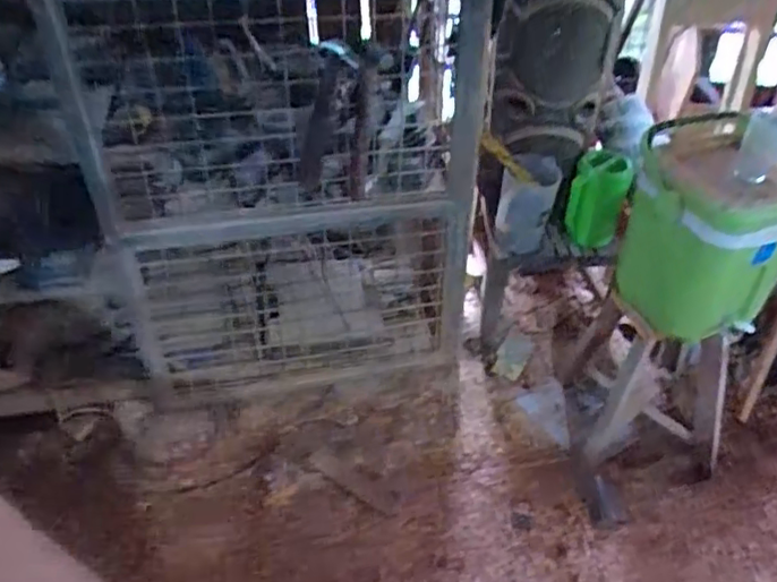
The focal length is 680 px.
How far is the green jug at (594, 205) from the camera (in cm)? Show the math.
Endpoints: (611, 151), (580, 248)
Real span: about 25.2 cm
Apparent span = sqrt((611 - 580)^2 + (248 - 151)^2) = 102 px
Depth = focal length * real span / apparent span = 680 * 25.2 / 102 = 168.0 cm
